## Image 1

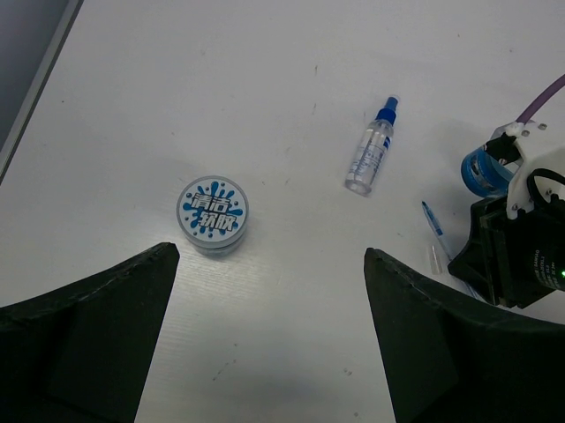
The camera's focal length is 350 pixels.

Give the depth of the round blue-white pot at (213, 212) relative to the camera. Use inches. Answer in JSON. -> {"value_in": 12}
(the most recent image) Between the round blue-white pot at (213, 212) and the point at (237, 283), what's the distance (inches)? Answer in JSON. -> {"value_in": 4}
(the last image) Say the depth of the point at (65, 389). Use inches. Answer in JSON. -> {"value_in": 3}
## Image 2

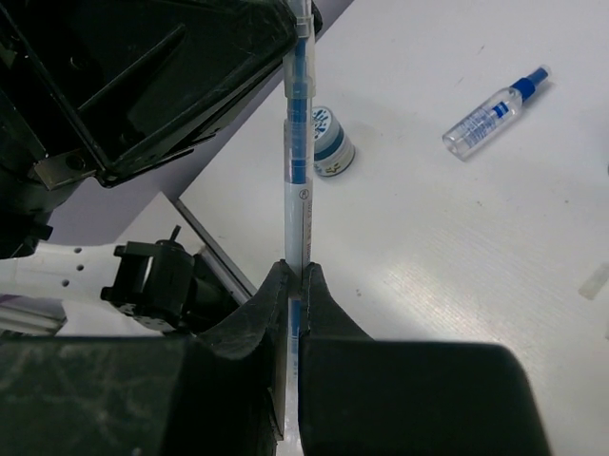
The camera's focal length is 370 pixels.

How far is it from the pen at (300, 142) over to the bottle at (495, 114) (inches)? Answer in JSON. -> {"value_in": 14}
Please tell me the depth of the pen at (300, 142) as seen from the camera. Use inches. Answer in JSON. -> {"value_in": 5}
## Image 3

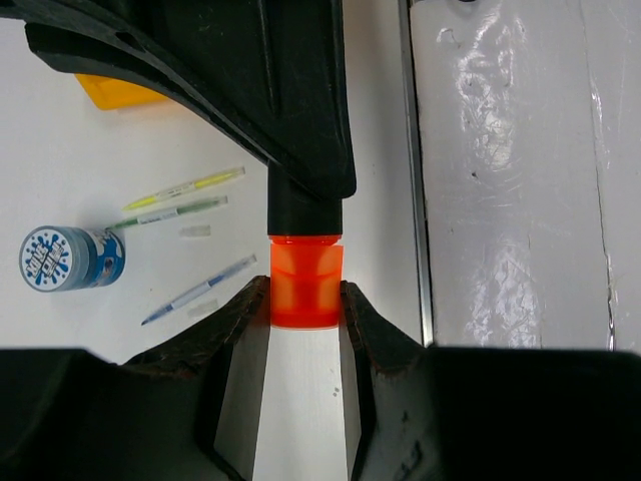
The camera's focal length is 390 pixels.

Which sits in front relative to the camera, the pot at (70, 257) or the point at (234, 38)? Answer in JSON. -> {"value": "point at (234, 38)"}
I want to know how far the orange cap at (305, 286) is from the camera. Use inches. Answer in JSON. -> {"value_in": 5}
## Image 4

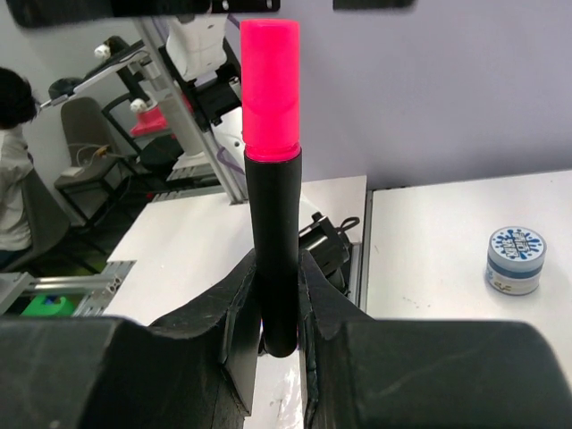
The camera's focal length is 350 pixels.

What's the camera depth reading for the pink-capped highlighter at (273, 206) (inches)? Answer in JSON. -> {"value_in": 4}
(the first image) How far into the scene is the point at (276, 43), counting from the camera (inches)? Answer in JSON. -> {"value_in": 17}
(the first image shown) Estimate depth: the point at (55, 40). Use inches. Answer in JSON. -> {"value_in": 16}
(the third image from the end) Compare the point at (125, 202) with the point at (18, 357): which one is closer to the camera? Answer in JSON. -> {"value": "point at (18, 357)"}
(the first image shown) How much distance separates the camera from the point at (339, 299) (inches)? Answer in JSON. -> {"value_in": 15}
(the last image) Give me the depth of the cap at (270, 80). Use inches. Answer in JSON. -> {"value_in": 3}
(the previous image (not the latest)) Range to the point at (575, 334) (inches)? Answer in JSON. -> {"value_in": 13}
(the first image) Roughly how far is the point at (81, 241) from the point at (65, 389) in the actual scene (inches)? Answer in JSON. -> {"value_in": 12}
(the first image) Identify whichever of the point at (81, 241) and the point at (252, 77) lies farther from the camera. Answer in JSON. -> {"value": "point at (252, 77)"}
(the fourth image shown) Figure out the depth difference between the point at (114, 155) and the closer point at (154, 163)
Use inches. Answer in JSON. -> {"value_in": 32}
